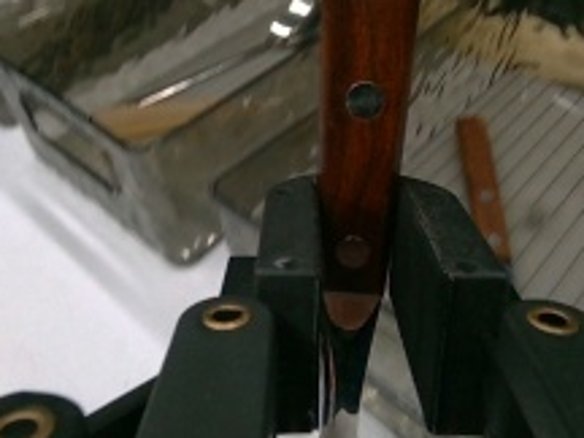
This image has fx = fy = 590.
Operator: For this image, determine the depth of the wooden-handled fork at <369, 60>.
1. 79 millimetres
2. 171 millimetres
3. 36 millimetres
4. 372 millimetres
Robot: 1
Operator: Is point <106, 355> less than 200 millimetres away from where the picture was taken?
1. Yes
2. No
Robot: 2
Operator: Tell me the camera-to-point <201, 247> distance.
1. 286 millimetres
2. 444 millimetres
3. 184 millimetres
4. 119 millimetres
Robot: 1
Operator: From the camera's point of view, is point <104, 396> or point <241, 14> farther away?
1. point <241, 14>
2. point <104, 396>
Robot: 1
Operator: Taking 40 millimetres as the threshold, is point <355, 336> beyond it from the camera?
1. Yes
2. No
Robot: 1
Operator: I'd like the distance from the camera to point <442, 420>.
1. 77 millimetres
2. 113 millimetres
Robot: 1
